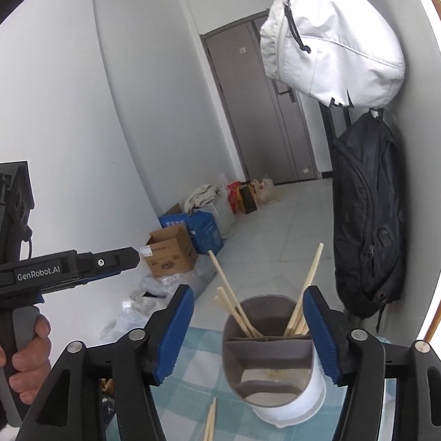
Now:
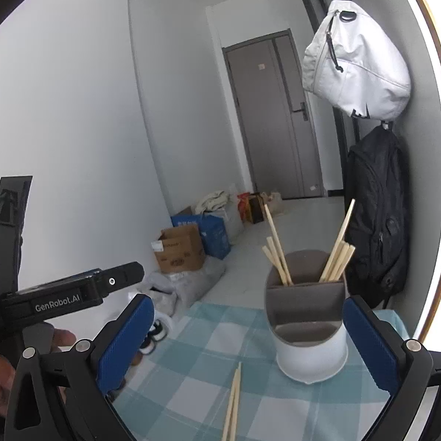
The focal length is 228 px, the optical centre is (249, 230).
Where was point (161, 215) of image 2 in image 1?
[147, 218]
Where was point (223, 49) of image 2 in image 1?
[201, 36]
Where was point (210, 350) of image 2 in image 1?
[187, 381]
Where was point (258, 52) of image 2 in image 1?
[238, 36]
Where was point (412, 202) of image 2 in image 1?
[410, 206]
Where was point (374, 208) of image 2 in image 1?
[362, 219]
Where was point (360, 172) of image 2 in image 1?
[345, 175]
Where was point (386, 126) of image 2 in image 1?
[375, 114]
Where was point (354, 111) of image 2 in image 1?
[333, 100]
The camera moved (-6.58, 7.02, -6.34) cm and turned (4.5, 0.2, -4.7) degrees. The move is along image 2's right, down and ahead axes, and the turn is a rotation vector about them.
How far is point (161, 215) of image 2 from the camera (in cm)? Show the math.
In image 1: (147, 218)
Lens distortion: too large to triangulate
Depth by eye ≈ 141.3 cm
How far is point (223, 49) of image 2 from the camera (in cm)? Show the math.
In image 1: (201, 36)
Lens distortion: too large to triangulate
Depth by eye ≈ 208.0 cm
